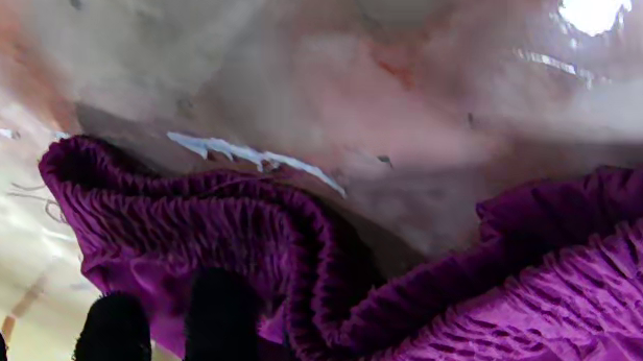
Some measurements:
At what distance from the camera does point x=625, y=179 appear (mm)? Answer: Roughly 95 mm
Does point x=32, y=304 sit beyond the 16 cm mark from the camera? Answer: Yes
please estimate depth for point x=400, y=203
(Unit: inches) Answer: Roughly 5.0 in
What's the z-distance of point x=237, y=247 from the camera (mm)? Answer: Roughly 128 mm
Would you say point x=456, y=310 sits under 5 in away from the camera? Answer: Yes
